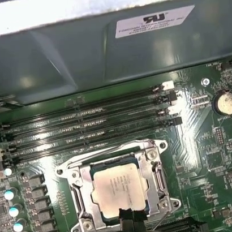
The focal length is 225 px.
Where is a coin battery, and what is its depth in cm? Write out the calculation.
Location: (225, 101)
Edge pixels: (225, 90), (225, 115)
Span in pixels = 115 − 90 = 25 px
Real span ≈ 2.3 cm
Depth = focal length × real span / span in pixels = 225 × 2.3 / 25 = 20.7 cm
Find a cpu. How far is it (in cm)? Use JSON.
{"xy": [116, 188], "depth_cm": 19.6}
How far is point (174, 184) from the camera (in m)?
0.209
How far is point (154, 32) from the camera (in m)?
0.102
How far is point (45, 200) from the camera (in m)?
0.194
